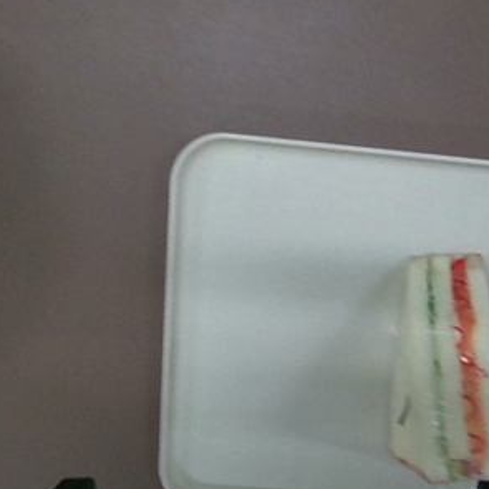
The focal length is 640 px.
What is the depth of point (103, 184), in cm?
41.6
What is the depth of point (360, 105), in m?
0.406
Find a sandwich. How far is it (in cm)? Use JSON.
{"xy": [448, 368], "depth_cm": 38.3}
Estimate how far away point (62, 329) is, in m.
0.438
